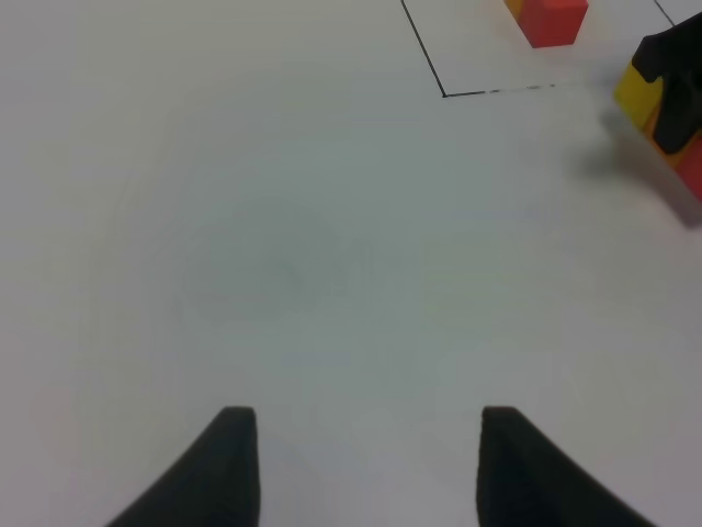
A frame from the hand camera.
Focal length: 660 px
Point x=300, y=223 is 0.0 inches above the tabletop.
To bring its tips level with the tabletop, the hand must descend 8.6 inches.
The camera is 13.1 inches above the tabletop.
